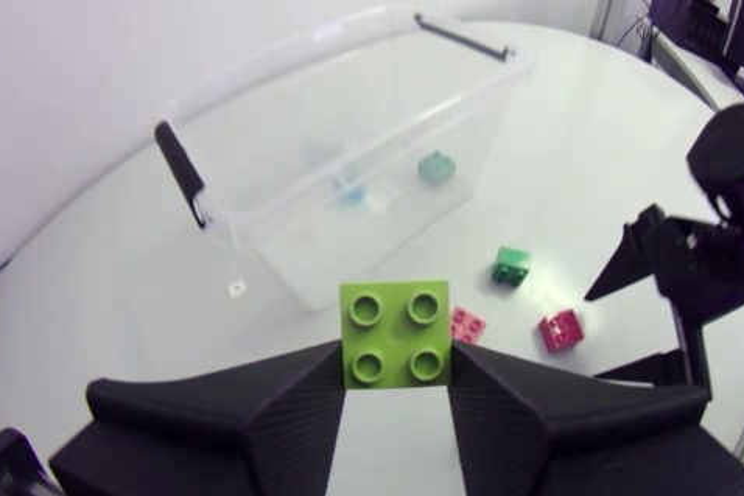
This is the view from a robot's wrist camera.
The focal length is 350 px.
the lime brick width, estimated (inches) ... 1.3
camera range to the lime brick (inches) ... 4.0
